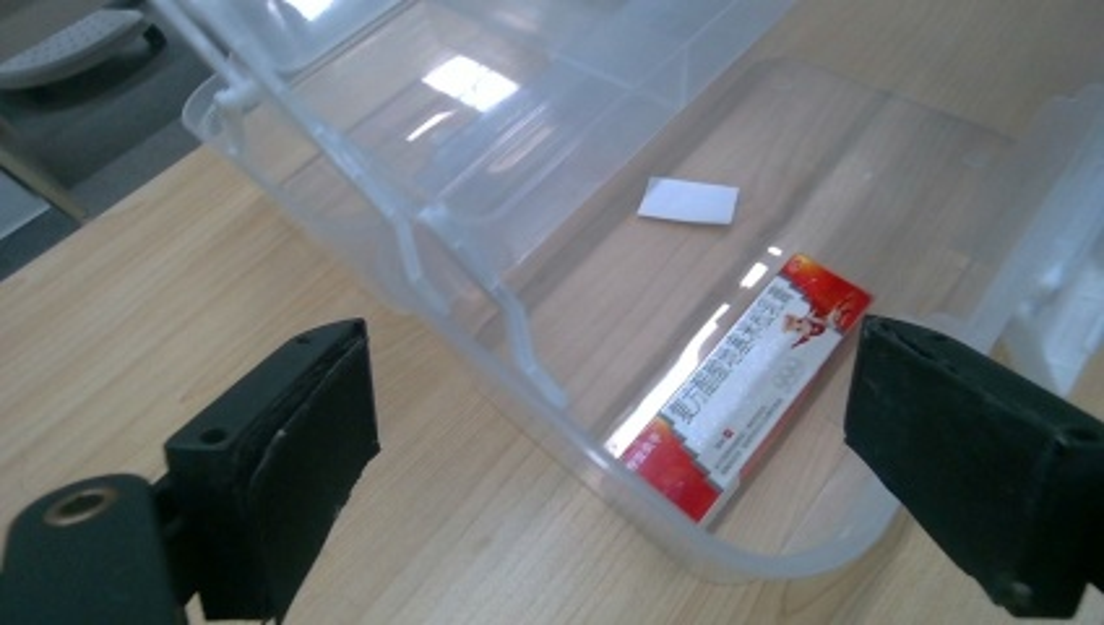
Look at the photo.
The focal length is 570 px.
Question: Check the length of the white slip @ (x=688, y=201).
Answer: From one end to the other, the white slip @ (x=688, y=201) is roughly 5.3 cm.

